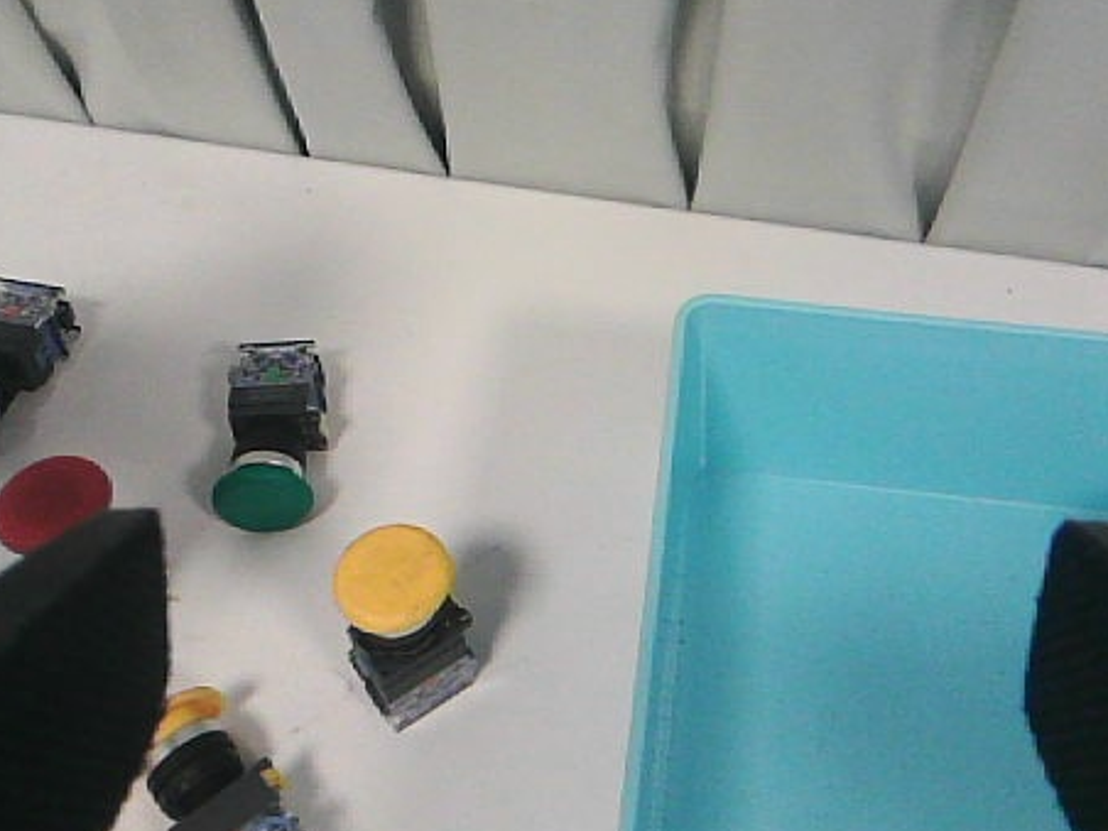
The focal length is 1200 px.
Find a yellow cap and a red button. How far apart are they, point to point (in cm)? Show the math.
Yellow cap: pixel (398, 569), depth ≈ 39.1 cm
Red button: pixel (60, 491), depth ≈ 41.5 cm
Gap in the image plane ≈ 12.1 cm
Depth gap = 41.5 − 39.1 = 2.4 cm
Straight-line distance = √(gap in the image plane² + depth gap²) = √(12.1² + 2.4²) = 12.3 cm
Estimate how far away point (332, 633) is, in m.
0.462
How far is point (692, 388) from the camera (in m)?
0.447
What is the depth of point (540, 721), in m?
0.440
